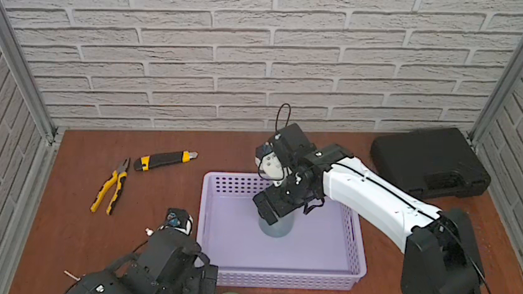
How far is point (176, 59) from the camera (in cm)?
109.5
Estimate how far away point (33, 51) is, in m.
1.08
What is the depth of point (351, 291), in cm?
93.7
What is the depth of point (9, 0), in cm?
97.0
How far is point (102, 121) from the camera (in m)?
1.25
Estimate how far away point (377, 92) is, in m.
1.17
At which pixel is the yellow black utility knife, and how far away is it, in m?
(141, 164), 1.139 m
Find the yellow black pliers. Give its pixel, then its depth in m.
(117, 178), 1.106 m
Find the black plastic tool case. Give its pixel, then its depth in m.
(439, 162), 1.100 m
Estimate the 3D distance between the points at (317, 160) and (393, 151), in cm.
49.4
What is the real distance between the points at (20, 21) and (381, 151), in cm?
90.1
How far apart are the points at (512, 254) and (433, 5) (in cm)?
58.1
